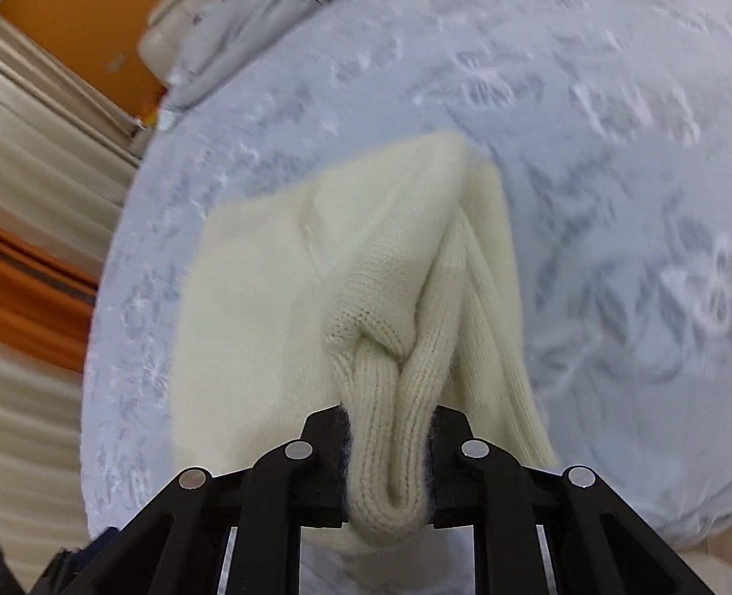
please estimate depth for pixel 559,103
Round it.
Measured from the camera, pixel 559,103 is 24 centimetres away.
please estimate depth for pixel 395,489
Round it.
Measured from the camera, pixel 395,489 is 8 centimetres away.
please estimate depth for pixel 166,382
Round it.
Measured from the camera, pixel 166,382 is 38 centimetres away.
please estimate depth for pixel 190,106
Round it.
Measured from the camera, pixel 190,106 is 92 centimetres away.
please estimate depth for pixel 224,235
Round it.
Measured from the camera, pixel 224,235 is 26 centimetres away.
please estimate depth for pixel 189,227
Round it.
Measured from the camera, pixel 189,227 is 50 centimetres away.
